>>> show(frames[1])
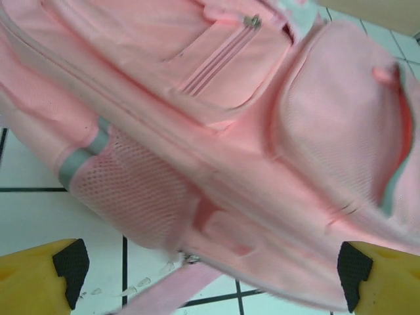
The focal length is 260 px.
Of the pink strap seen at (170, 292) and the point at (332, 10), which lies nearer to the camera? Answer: the pink strap seen at (170, 292)
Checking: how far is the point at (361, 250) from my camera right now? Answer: 8.2 centimetres
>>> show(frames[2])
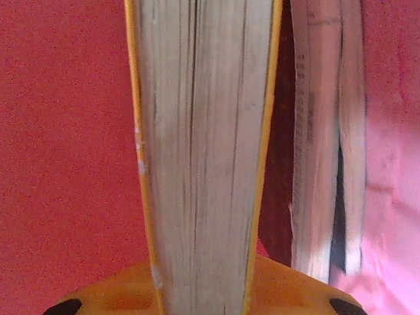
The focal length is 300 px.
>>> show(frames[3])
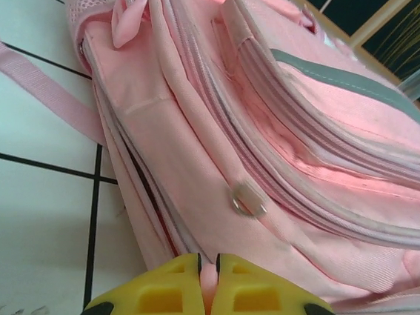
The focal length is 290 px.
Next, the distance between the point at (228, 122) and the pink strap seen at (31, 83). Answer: 15.4 centimetres
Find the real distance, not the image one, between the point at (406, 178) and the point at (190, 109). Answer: 13.5 centimetres
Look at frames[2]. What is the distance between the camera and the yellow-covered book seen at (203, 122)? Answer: 5.2 centimetres
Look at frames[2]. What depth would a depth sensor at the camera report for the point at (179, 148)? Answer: 5.3 centimetres
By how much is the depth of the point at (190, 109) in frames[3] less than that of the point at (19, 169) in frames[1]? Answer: 7.0 centimetres
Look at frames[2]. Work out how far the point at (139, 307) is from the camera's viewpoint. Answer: 6.9 centimetres
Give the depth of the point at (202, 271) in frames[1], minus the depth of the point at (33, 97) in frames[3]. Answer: 3.4 centimetres
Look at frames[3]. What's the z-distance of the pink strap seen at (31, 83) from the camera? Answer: 20.4 centimetres
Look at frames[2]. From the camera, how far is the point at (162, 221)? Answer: 5.6 centimetres
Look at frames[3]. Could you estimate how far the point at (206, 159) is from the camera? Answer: 13.5 centimetres
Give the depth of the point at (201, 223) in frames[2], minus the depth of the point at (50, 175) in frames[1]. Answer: -16.3 centimetres
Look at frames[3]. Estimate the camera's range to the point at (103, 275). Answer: 15.4 centimetres
